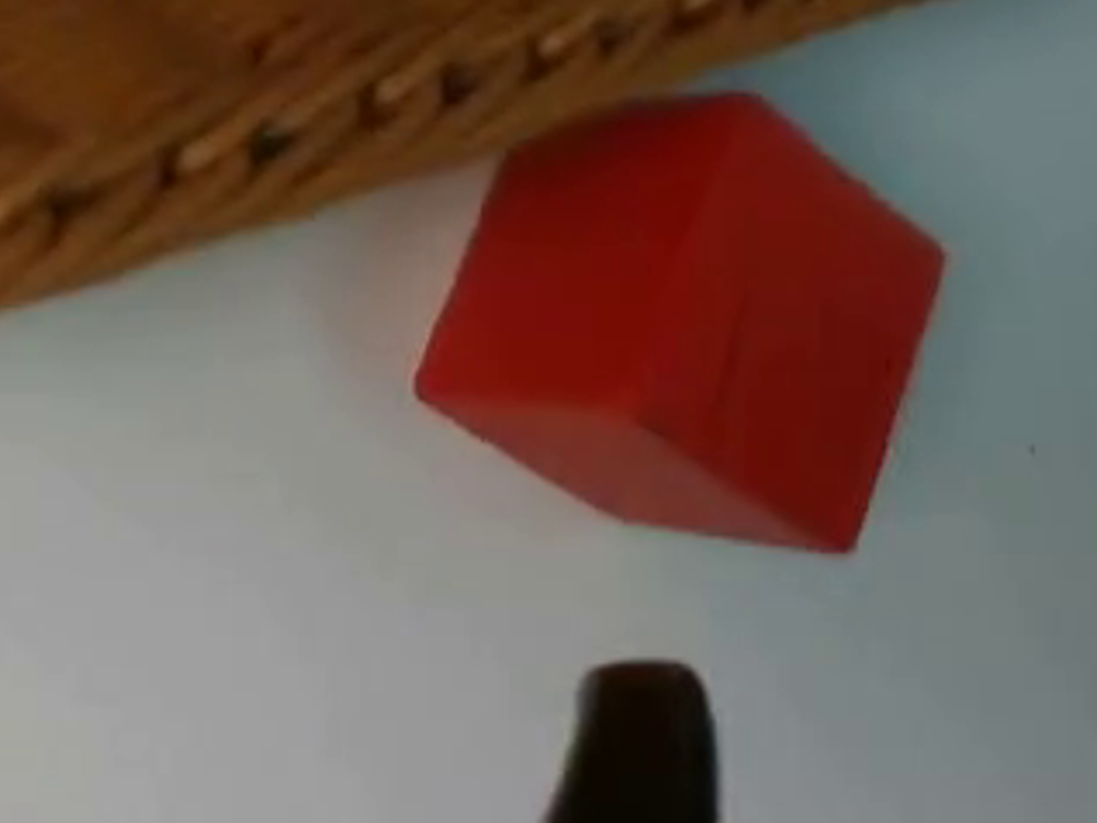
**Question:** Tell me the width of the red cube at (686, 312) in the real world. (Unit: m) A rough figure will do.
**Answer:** 0.07

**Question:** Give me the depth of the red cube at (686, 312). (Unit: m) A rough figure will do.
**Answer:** 0.29

